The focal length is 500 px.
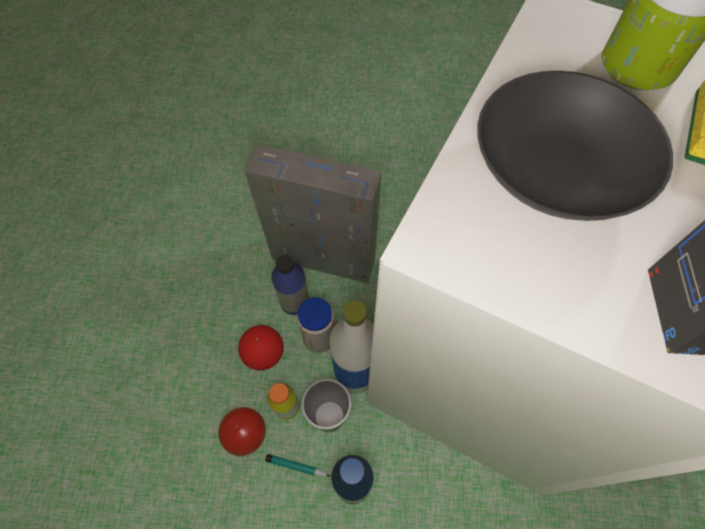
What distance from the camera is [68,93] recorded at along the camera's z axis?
1.25 m

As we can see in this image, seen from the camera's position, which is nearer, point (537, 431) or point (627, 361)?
point (627, 361)

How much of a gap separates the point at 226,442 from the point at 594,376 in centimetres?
60.1

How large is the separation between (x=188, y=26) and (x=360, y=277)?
2.933 ft

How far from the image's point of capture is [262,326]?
35.19 inches

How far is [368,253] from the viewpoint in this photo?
0.89m

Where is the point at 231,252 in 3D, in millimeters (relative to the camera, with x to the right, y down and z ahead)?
(-250, -25, 1036)

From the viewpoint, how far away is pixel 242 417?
0.82m

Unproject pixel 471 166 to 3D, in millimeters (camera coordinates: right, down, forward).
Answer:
(110, -90, 461)

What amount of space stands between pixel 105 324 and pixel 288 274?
397 millimetres

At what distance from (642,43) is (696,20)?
0.138ft

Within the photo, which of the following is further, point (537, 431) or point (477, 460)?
point (477, 460)

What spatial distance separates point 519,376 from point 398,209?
0.66 meters

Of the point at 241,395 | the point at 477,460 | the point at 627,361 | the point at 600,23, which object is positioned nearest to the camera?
the point at 627,361

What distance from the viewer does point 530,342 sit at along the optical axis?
1.315 feet

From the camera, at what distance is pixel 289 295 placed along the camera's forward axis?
0.89 meters

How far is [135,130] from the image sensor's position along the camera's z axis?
118.9 centimetres

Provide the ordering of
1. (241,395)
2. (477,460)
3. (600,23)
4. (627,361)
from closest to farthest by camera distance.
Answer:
(627,361) < (600,23) < (477,460) < (241,395)

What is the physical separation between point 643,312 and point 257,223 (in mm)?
810

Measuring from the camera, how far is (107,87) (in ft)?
4.12

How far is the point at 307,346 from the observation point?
925 millimetres

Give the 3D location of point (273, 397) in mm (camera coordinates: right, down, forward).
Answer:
(-125, 210, 792)
